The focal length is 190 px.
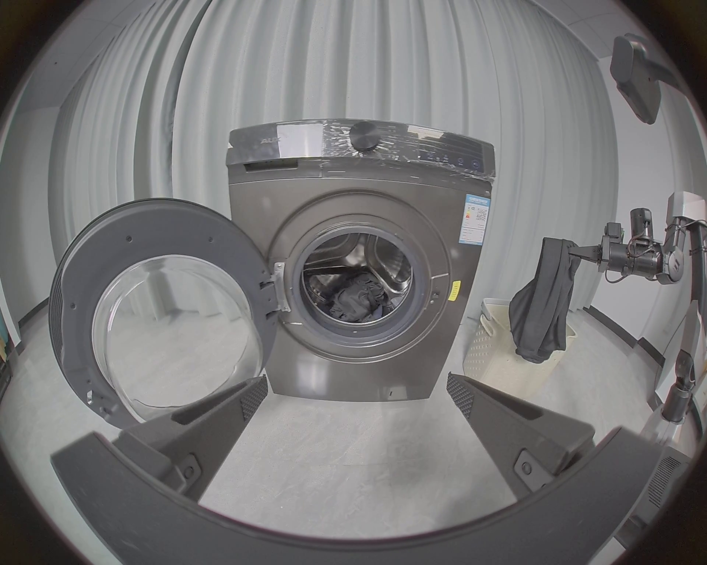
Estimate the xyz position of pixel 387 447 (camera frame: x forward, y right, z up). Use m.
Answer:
(0.486, 0.109, -0.532)

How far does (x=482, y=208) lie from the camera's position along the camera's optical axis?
1.199ft

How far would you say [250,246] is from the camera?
13.33 inches

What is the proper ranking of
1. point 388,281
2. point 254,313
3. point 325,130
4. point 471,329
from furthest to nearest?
1. point 471,329
2. point 388,281
3. point 254,313
4. point 325,130

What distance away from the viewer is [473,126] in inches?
28.46

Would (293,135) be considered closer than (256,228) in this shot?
Yes

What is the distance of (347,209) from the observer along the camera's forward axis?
0.39m

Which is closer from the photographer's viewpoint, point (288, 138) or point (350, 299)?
point (288, 138)

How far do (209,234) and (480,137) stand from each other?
3.963 feet

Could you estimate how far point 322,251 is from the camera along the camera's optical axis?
2.323 feet

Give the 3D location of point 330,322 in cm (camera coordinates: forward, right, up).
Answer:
(56.0, -6.9, -12.4)

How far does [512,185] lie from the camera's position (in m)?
0.79

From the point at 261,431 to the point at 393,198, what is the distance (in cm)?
78.8

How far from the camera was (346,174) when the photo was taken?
1.132 feet

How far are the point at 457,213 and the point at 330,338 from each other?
17.55 inches

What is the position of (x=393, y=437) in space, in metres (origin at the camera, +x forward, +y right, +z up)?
(0.515, 0.131, -0.518)

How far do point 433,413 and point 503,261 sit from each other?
0.91m

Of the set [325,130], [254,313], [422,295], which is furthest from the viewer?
[422,295]

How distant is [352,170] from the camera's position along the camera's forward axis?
13.46 inches

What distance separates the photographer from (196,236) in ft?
0.81

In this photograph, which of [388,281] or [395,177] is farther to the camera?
[388,281]

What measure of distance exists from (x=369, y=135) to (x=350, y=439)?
2.667 feet

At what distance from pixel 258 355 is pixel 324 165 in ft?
1.24
